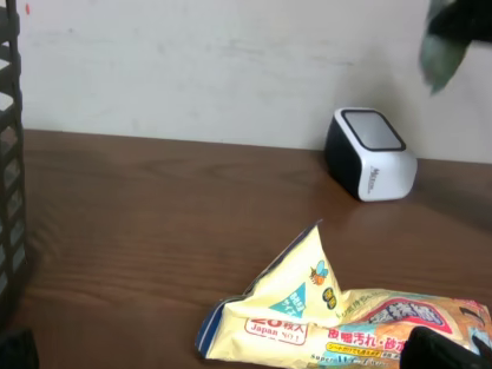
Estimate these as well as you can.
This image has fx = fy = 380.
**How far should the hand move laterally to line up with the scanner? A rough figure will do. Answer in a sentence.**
It comes to 19 cm to the right.

